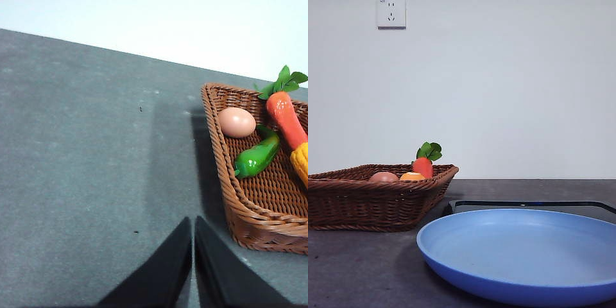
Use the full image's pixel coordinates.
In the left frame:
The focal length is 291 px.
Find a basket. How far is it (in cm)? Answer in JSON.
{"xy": [271, 228], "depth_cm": 22.1}
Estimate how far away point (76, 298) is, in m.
0.20
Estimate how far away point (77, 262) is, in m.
0.23
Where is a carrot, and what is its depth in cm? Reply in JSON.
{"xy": [288, 118], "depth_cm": 42.4}
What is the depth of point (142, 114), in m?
0.45
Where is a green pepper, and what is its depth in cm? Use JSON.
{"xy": [258, 158], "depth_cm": 34.2}
